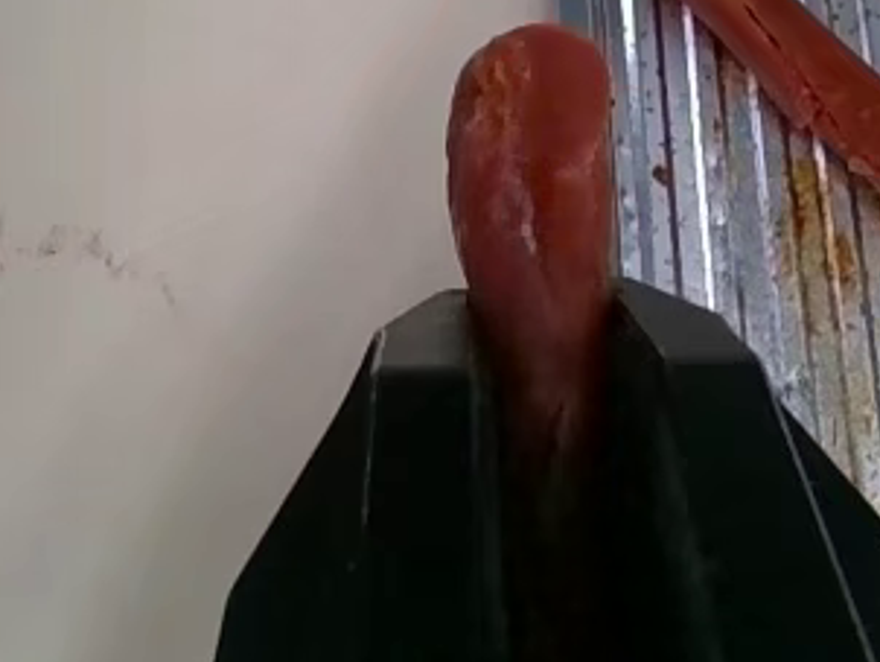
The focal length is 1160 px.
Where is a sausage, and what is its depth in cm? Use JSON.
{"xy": [808, 71], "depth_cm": 23.5}
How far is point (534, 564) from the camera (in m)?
0.08
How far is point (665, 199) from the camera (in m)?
0.24
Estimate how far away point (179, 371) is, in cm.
25.4
